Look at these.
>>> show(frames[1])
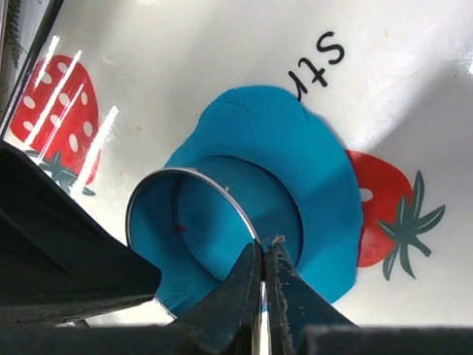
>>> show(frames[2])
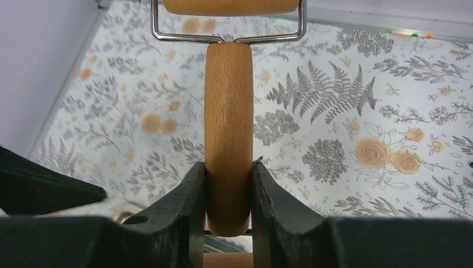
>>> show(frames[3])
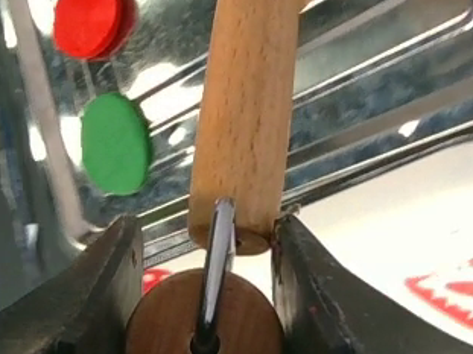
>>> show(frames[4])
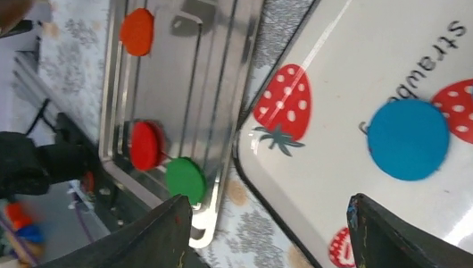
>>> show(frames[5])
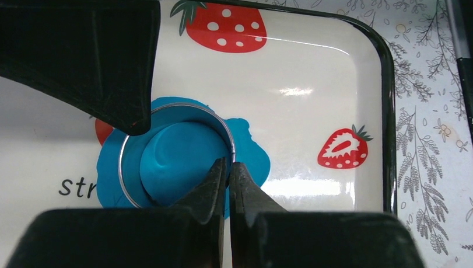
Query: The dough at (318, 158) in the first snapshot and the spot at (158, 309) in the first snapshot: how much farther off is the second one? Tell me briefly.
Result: About 8.5 centimeters further away.
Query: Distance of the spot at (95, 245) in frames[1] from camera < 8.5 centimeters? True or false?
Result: false
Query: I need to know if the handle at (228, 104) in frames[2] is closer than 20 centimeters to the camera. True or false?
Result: true
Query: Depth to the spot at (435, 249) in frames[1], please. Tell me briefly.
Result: About 14.3 centimeters.
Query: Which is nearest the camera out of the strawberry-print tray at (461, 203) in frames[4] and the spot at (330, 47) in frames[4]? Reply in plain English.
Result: The strawberry-print tray at (461, 203) in frames[4], by the look of it.
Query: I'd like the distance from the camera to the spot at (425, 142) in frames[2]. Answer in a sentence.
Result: The spot at (425, 142) in frames[2] sits about 35.5 centimeters away.
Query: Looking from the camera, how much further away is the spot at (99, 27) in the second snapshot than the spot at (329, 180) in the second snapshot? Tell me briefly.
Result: Estimated 23.7 centimeters.
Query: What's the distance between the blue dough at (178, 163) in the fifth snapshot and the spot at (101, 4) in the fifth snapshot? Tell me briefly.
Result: approx 11.2 centimeters
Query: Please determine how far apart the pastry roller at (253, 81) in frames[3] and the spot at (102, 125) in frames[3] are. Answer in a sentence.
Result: It comes to 27.9 centimeters.
